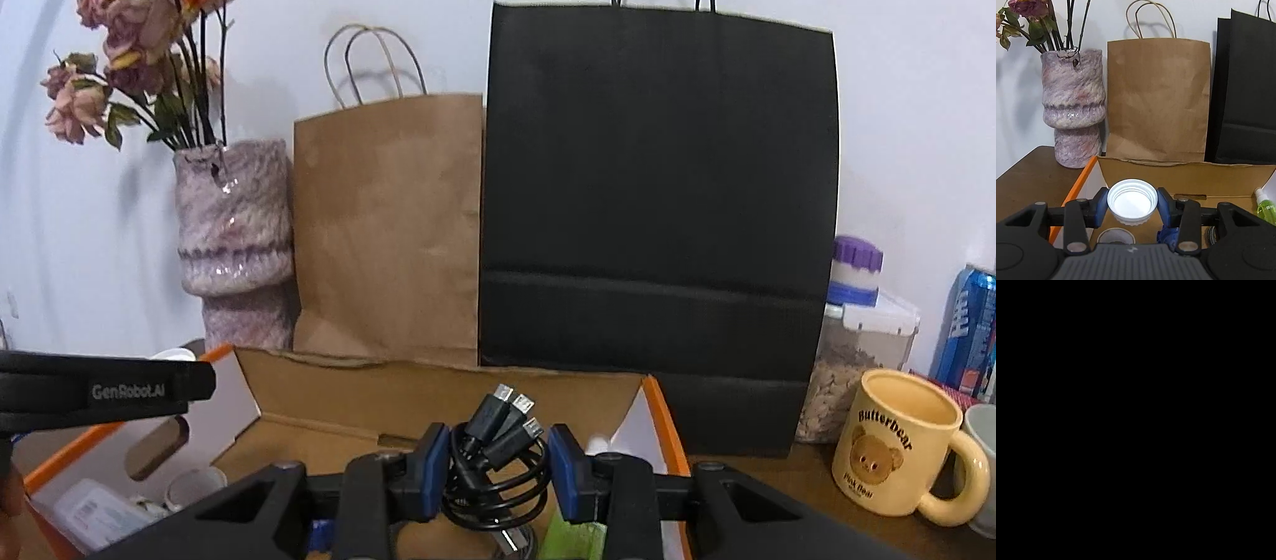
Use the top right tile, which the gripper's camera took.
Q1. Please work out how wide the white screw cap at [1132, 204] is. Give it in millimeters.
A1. Around 34 millimeters.

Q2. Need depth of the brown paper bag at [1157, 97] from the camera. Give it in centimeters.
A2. Around 34.5 centimeters.

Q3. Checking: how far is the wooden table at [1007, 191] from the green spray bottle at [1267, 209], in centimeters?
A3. Around 45.8 centimeters.

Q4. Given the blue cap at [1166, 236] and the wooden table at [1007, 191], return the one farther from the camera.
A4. The wooden table.

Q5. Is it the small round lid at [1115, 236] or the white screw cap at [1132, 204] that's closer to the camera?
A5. The white screw cap.

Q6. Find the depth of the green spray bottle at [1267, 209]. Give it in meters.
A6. Around 0.230 meters.

